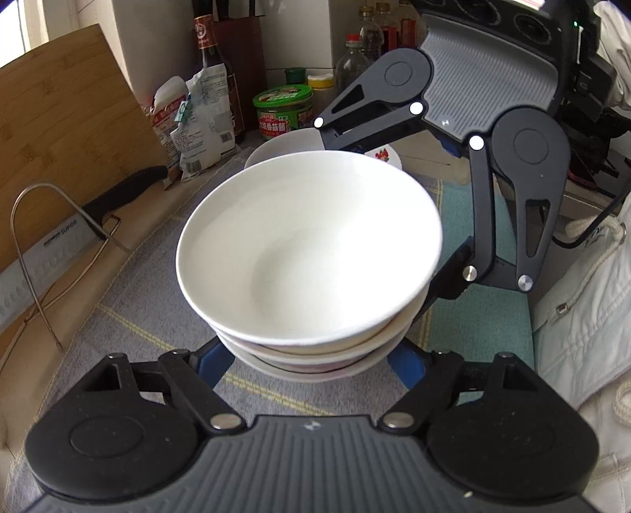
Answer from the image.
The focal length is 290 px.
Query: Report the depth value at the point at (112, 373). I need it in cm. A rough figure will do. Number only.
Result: 8
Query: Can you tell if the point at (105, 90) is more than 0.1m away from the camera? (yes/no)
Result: Yes
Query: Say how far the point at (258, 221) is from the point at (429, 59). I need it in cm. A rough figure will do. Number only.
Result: 13
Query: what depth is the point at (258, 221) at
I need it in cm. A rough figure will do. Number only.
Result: 15
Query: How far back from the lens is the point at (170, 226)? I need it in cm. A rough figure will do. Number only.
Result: 34
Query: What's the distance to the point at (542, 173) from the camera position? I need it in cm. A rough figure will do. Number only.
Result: 10
